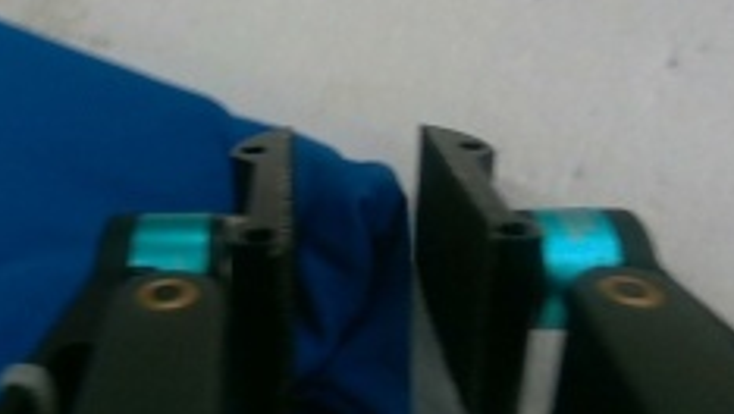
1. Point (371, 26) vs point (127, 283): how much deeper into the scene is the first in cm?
6.8
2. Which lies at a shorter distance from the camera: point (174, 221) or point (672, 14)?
point (174, 221)
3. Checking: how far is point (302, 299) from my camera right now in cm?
9.3
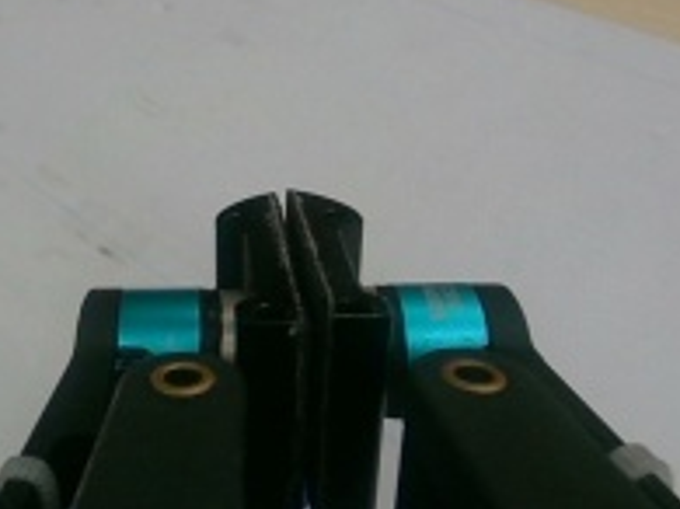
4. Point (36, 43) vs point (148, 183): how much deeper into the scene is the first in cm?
6.2
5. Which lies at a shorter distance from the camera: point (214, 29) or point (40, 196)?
point (40, 196)
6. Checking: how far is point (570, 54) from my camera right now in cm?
32.1
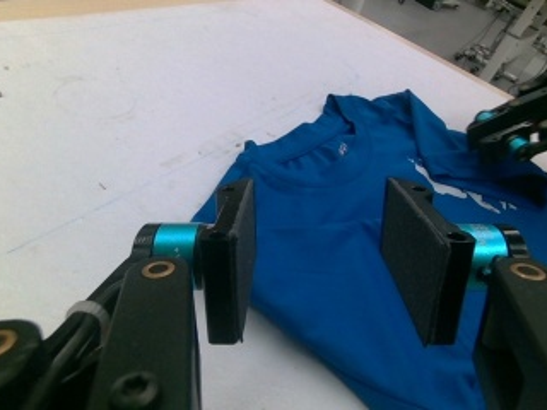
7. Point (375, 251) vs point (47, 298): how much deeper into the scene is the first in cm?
6.4
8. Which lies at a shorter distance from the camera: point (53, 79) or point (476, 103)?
point (53, 79)
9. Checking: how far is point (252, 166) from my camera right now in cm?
23.4
